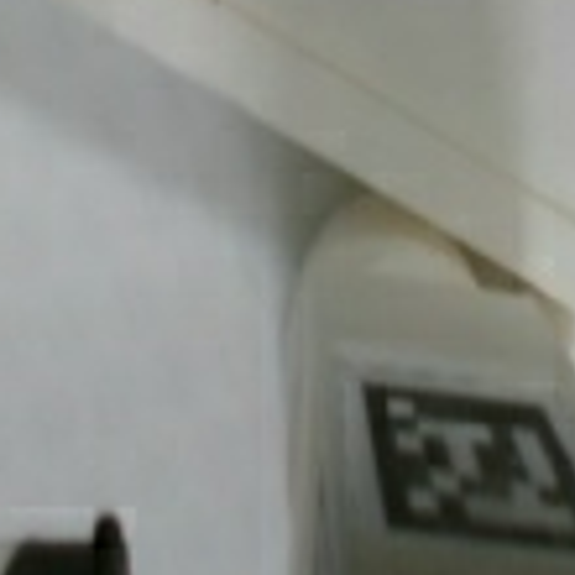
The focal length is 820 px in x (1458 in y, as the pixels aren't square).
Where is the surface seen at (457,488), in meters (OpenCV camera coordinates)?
(0.014, 0.010, 0.069)

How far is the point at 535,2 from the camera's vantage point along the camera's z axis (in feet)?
0.349

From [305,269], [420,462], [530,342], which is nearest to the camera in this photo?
[420,462]

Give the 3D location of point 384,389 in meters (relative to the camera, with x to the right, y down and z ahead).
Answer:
(0.010, 0.006, 0.087)

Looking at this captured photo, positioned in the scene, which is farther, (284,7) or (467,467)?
(284,7)

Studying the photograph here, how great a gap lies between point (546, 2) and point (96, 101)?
0.070 metres

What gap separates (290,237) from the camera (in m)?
0.137

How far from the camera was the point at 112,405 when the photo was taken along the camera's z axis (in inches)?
5.56

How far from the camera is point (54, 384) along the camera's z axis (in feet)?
0.461

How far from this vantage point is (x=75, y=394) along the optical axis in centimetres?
14.1

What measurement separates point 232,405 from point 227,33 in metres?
0.045

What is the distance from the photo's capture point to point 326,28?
0.107 m

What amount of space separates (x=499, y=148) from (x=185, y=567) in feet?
0.225

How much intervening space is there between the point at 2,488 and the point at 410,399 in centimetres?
8.2

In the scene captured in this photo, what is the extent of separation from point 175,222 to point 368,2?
4.4cm

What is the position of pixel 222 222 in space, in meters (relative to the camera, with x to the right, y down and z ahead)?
(-0.011, -0.006, 0.137)

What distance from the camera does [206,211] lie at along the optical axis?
0.136m

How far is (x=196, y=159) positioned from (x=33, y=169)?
2.5 cm

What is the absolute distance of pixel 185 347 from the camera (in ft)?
0.459

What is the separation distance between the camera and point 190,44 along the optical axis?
10.8 centimetres

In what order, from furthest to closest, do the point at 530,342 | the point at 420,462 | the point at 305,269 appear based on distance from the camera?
the point at 305,269
the point at 530,342
the point at 420,462

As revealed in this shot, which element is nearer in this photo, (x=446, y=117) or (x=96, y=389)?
(x=446, y=117)
